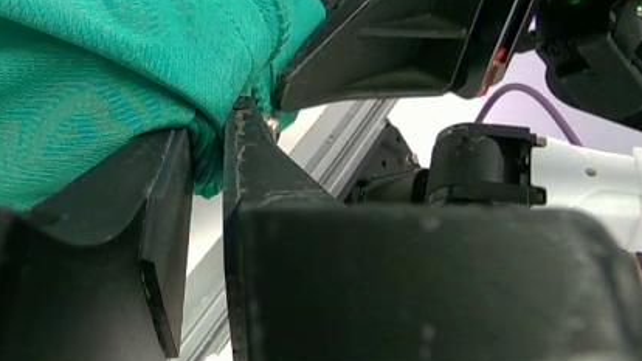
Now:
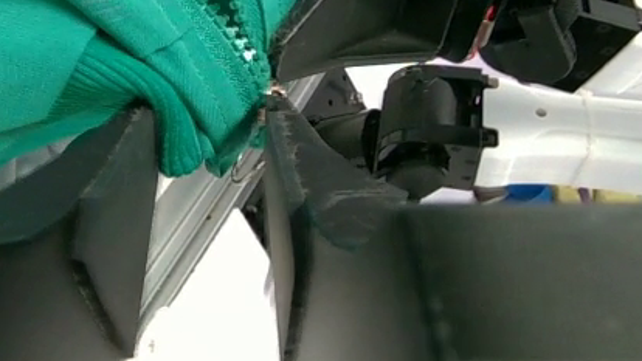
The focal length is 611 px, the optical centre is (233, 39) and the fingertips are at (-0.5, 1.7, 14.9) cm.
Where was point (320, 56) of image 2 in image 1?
[324, 90]
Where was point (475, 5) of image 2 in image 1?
[484, 47]
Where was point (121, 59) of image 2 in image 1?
[148, 89]
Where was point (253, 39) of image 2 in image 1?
[261, 75]
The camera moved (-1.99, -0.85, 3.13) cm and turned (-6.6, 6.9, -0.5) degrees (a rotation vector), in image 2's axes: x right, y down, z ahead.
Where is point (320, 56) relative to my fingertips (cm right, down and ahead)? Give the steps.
Match in image 1: (324, 90)
Lens distortion: small
Without the rotation = (324, 90) rotated by (6.6, -6.9, 0.5) degrees = (249, 20)
Parallax in x = 249 - 320 = -71 px
Pixels from centre = 249 - 233 = 16 px
Depth = (focal length * move right - pixels from centre * move ahead) / parallax = (611 * (-1.99) - 16 * 3.13) / (-71) = (-1215.89 - 50.08) / (-71) = -1265.97 / (-71) = 17.8 cm
Right of the camera = (x - centre x) * depth / focal length = (320 - 233) * 17.8 / 611 = 2.5 cm
Down from the camera = (y - centre y) * depth / focal length = (56 - 39) * 17.8 / 611 = 0.5 cm
Offset = (right, down, depth) - fingertips = (2.5, 0.5, 17.8) - (-0.5, 1.7, 14.9) = (3.0, -1.2, 2.9) cm
Between the fingers? no
